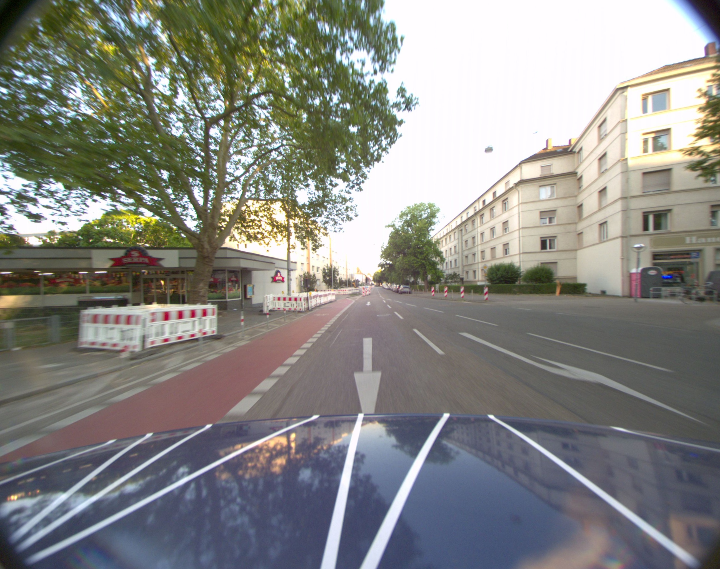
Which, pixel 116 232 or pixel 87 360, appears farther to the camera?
pixel 116 232

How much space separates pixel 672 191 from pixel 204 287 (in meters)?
32.6

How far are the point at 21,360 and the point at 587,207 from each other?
38.4 metres

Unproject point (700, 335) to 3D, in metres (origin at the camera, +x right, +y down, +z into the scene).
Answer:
(9.65, 1.38, 7.20)

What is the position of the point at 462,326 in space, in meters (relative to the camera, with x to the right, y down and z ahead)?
(3.87, 1.47, 9.63)

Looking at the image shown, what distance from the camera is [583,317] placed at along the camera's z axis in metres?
10.7

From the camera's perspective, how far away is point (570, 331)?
797cm

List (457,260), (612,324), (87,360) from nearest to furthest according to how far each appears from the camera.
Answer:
(87,360)
(612,324)
(457,260)

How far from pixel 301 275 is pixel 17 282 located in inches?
1143

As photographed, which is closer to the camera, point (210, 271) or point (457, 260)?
point (210, 271)

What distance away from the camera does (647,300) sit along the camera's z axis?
1790 cm

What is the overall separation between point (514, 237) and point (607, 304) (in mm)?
18123

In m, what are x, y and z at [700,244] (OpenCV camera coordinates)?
(24.51, -3.05, 18.25)

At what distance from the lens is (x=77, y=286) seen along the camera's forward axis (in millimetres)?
15679

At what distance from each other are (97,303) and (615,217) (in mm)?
37513

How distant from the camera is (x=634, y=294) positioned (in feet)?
52.5

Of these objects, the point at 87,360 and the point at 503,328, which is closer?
the point at 87,360

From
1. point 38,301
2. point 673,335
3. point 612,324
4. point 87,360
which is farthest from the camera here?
point 38,301

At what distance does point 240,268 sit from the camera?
16.5 metres

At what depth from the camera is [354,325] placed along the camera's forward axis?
10887 mm

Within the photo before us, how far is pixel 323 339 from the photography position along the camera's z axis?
27.4 ft

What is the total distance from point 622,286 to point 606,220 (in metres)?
6.27

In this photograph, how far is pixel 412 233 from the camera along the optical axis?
45.3 meters
